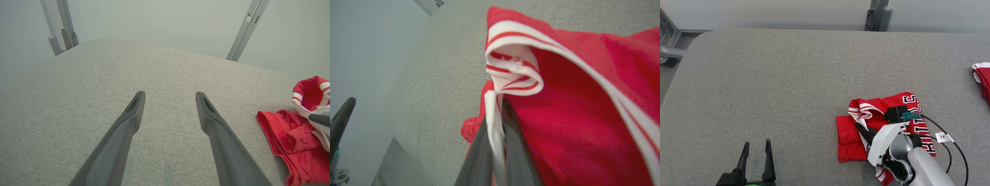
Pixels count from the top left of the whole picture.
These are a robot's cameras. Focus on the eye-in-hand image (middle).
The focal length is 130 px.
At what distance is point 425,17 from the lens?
84.7 centimetres

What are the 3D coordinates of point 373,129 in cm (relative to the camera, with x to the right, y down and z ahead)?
(-61.3, 18.6, 62.4)

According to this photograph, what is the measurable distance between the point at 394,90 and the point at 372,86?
0.496m

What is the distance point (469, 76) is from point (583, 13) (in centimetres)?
18.0

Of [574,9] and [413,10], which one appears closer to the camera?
[574,9]

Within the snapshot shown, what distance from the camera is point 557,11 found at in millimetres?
175

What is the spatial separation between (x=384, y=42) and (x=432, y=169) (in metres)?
0.835

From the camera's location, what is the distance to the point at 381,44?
2.260ft

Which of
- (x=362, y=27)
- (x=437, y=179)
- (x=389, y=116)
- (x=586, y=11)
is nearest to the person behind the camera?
(x=586, y=11)

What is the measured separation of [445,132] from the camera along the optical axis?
19.9 centimetres

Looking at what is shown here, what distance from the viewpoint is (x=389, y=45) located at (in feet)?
2.355

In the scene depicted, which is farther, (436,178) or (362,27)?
(362,27)

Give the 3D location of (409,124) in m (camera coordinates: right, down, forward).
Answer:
(-0.179, 0.066, 0.264)

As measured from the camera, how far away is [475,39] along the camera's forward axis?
0.798 ft

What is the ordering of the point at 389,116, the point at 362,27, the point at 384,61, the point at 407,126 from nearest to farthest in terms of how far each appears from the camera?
the point at 407,126, the point at 389,116, the point at 362,27, the point at 384,61

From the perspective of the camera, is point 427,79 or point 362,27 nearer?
point 427,79

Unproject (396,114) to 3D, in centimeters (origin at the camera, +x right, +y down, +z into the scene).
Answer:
(-24.2, 5.2, 30.8)

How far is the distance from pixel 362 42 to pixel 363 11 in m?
0.158

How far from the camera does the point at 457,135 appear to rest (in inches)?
7.26

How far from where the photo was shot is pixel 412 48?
41.2cm

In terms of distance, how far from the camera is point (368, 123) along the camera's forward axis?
60.9cm

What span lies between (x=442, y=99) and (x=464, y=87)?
0.053 metres

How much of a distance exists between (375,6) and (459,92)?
2.773 feet
